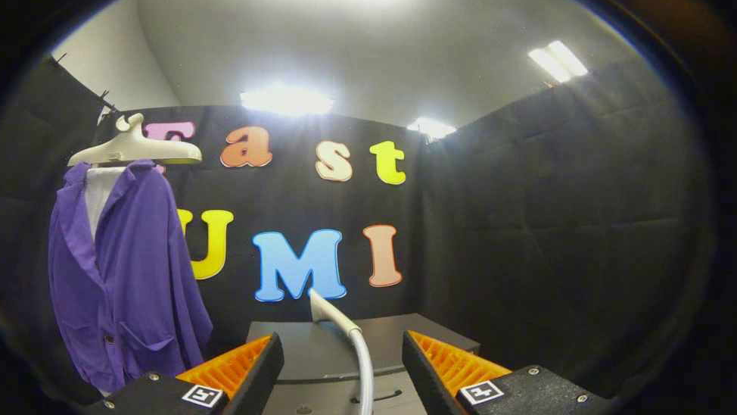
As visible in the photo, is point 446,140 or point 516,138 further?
point 446,140

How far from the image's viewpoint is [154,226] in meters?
0.303

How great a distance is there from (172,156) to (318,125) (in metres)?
0.859

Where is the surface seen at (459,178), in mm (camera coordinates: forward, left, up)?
(1109, -429, 163)

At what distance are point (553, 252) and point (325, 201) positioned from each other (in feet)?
2.968

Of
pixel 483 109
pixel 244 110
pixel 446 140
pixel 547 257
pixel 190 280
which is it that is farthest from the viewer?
pixel 483 109

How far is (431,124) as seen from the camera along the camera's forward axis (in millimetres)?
3433

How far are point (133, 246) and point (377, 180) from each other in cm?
101.8

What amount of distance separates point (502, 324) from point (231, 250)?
3.501ft

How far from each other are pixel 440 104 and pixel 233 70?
8.712 feet

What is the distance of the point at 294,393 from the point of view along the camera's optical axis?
292mm

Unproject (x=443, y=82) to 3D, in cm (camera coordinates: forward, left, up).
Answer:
(259.3, -95.8, 176.1)

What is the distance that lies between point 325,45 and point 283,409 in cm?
299.4

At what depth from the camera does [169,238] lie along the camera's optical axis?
0.325 metres

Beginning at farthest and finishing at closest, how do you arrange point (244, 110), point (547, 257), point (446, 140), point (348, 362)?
point (446, 140)
point (244, 110)
point (547, 257)
point (348, 362)

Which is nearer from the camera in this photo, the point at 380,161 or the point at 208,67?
the point at 380,161

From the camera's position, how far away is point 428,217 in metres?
1.187

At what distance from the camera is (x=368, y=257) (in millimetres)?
1018

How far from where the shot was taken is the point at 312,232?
0.948m

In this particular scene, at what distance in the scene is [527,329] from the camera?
2.084 feet

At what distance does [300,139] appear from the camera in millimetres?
1070

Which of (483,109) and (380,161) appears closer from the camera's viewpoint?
(380,161)

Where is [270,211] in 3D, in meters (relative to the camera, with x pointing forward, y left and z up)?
(0.906, 0.376, -0.013)
